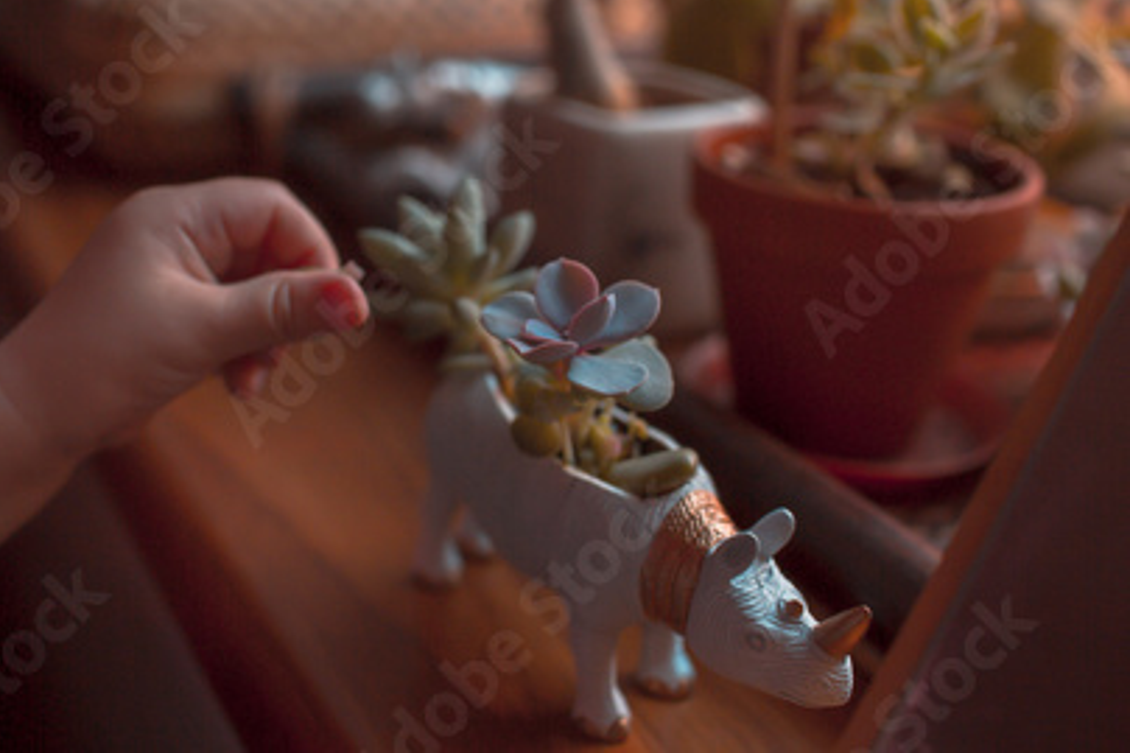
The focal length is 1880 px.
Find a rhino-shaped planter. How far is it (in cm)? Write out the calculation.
Position in the image: (625, 564)
Edge pixels: (429, 452), (848, 692)
Apparent size = √((848 - 429)² + (692 - 452)²) = 483 px
True size ≈ 12.6 cm
Depth = focal length · true size / apparent size = 1880 · 12.6 / 483 = 49.0 cm
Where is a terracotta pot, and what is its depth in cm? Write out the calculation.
Position in the image: (851, 295)
Edge pixels: (731, 351), (1036, 208)
Apparent size = √((1036 - 731)² + (351 - 208)²) = 337 px
True size ≈ 11.0 cm
Depth = focal length · true size / apparent size = 1880 · 11.0 / 337 = 61.4 cm
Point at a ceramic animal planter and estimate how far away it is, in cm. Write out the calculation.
Position in the image: (588, 471)
Edge pixels: (404, 202), (795, 701)
Apparent size = √((795 - 404)² + (701 - 202)²) = 634 px
True size ≈ 16.7 cm
Depth = focal length · true size / apparent size = 1880 · 16.7 / 634 = 49.5 cm
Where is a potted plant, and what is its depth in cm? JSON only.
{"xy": [868, 197], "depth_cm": 62.7}
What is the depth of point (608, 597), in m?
0.49
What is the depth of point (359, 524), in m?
0.62
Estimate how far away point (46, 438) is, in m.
0.54
